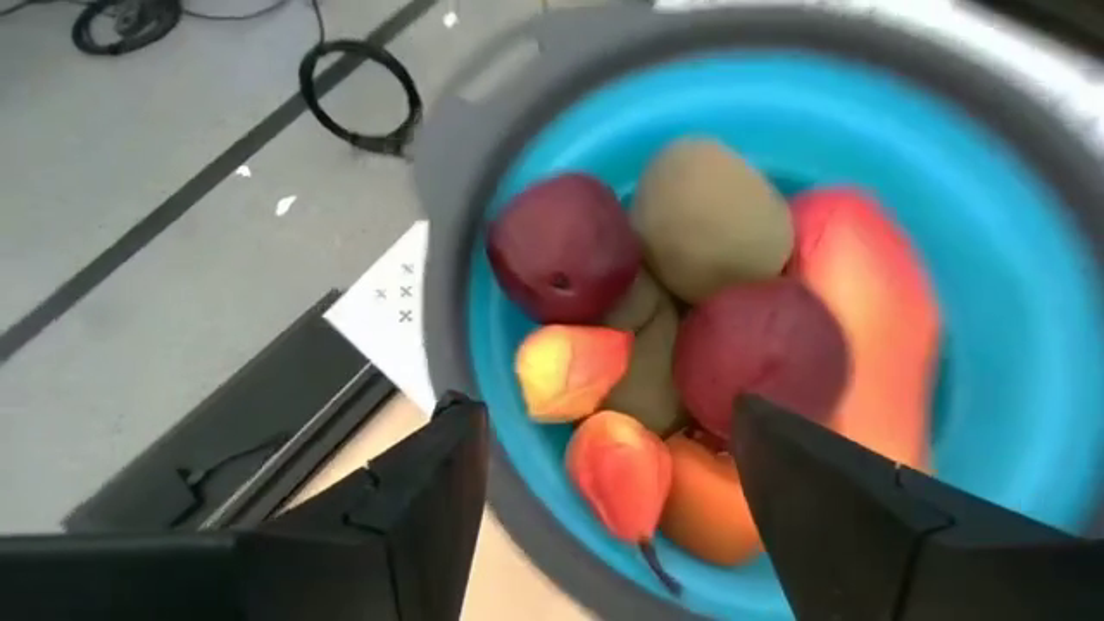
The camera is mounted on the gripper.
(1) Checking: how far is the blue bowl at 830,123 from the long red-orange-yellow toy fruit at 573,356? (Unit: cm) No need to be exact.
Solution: 13 cm.
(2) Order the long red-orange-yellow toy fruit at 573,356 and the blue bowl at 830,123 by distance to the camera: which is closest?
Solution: The long red-orange-yellow toy fruit.
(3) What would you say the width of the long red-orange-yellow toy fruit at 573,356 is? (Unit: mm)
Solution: 32 mm.
